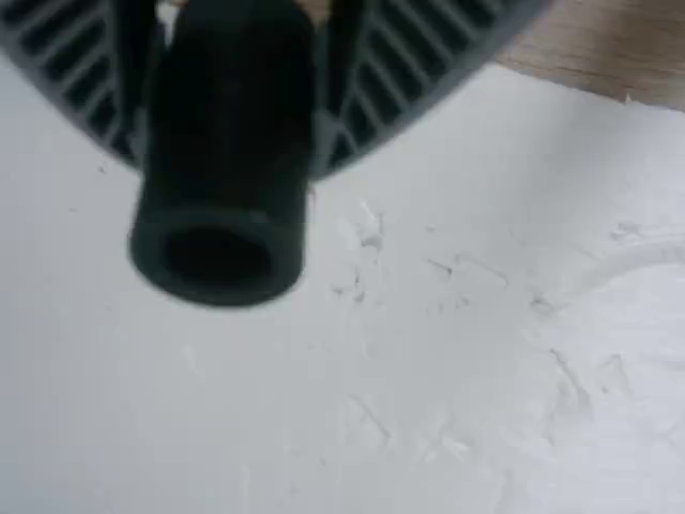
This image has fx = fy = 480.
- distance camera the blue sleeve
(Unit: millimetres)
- Blue sleeve not visible.
